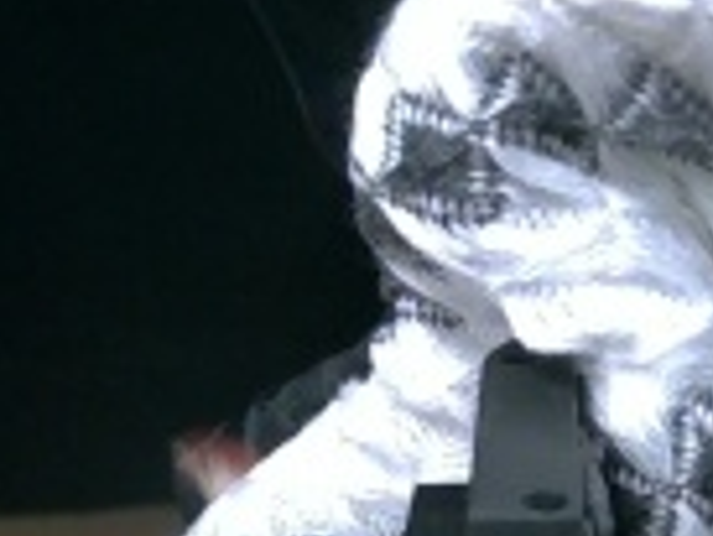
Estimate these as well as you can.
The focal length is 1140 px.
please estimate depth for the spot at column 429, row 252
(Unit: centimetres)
9.2
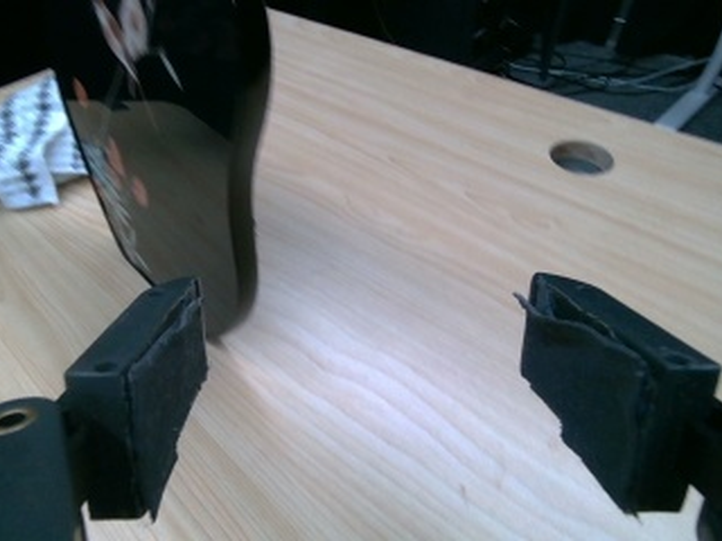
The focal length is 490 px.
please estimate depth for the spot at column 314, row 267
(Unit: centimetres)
33.4
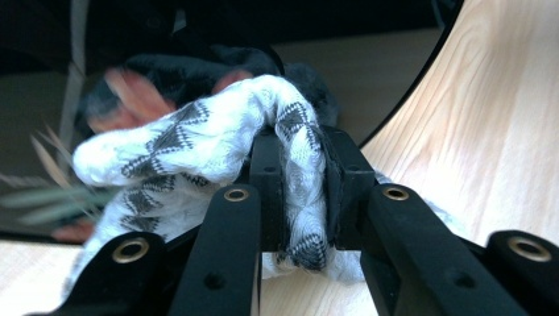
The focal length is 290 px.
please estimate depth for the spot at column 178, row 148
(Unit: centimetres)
8.2
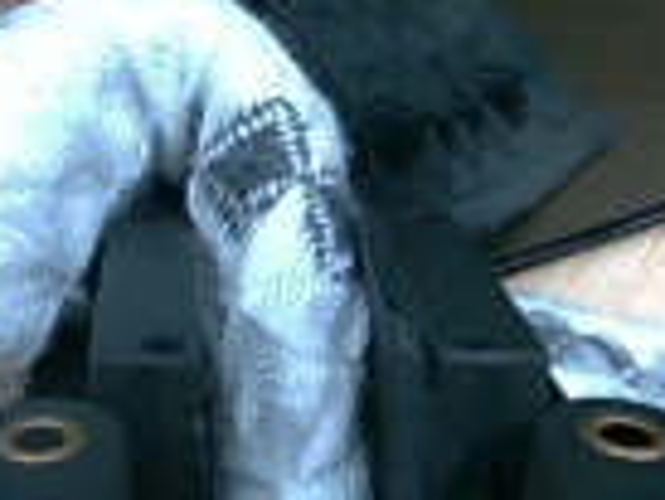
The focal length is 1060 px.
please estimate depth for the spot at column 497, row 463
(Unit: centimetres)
8.3
